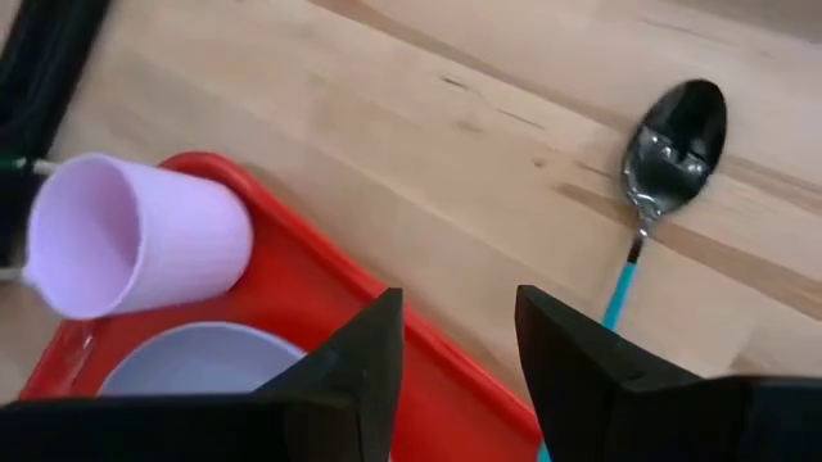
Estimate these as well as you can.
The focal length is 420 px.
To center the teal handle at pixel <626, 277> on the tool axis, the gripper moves 9.7 centimetres right and 4.1 centimetres down.
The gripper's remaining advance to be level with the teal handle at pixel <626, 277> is 9.6 centimetres.
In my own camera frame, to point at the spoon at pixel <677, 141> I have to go up.
